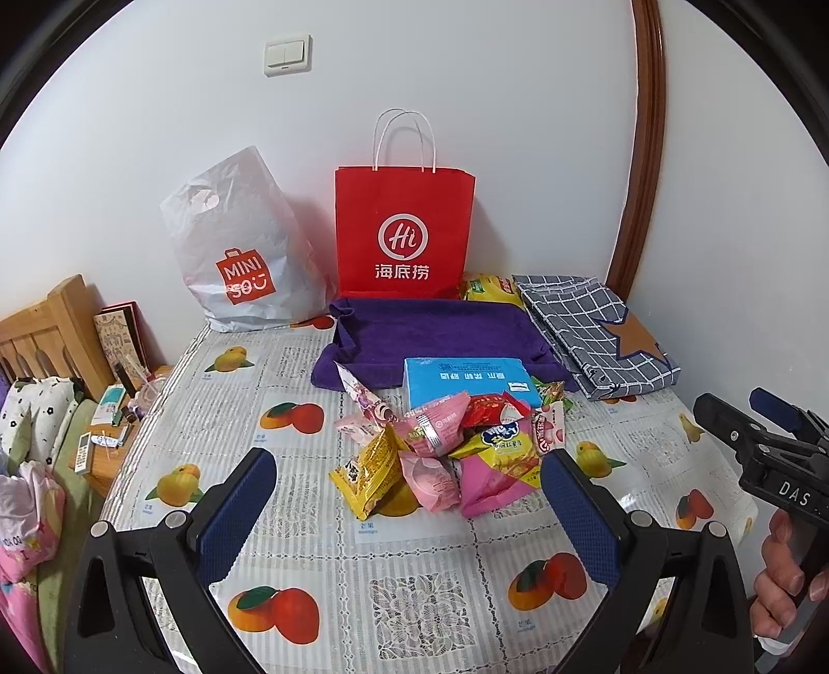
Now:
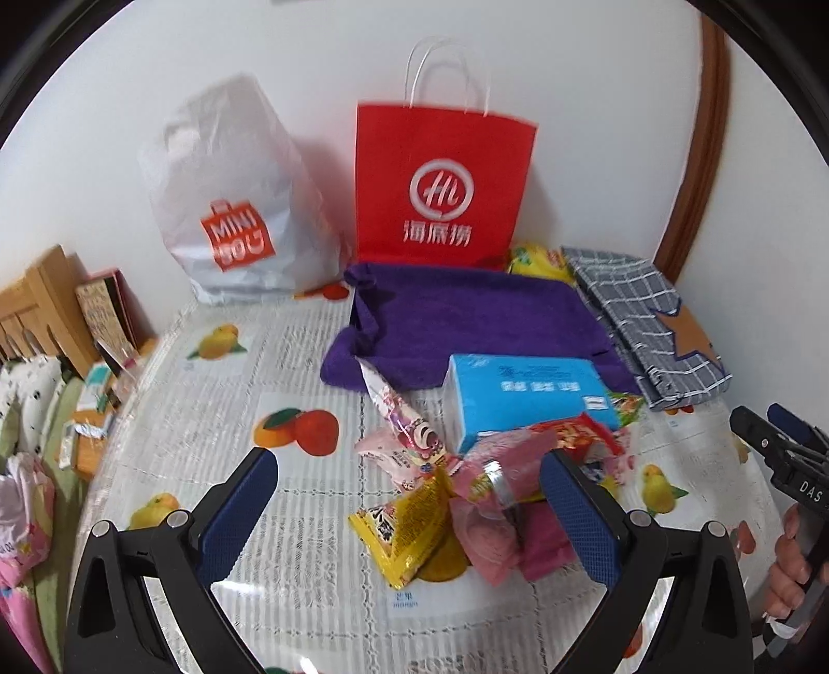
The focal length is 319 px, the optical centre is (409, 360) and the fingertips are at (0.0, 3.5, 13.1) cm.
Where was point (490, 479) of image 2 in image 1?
[423, 429]
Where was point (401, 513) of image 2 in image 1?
[363, 457]
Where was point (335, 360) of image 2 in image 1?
[321, 368]
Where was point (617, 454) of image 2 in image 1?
[543, 427]
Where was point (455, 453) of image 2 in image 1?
[402, 418]
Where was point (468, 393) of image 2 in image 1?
[414, 381]
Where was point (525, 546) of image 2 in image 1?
[462, 491]
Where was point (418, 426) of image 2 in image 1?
[378, 405]
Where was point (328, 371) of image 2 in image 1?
[317, 377]
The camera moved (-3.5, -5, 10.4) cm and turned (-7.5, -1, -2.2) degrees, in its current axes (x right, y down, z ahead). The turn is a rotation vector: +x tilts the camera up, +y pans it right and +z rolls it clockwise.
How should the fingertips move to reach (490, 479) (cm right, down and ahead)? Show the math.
Same point in image 1: (423, 429)
Lens distortion: too large to triangulate
Estimated depth: about 18.1 cm
Right of the camera: about 5.0 cm
Down from the camera: about 7.3 cm
Offset = (right, down, depth) - fingertips = (5.0, 7.3, 18.1) - (0.0, 3.5, 13.1) = (5.0, 3.8, 5.0) cm
Is that point where the fingertips would close? no
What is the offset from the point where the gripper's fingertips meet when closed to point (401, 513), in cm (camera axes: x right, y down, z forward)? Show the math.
Same point in image 1: (363, 457)
Lens distortion: too large to triangulate
Estimated depth: about 19.3 cm
Right of the camera: about -0.5 cm
Down from the camera: about 10.1 cm
Offset = (right, down, depth) - fingertips = (-0.5, 10.1, 19.3) - (0.0, 3.5, 13.1) = (-0.5, 6.6, 6.2) cm
Is that point where the fingertips would close? no
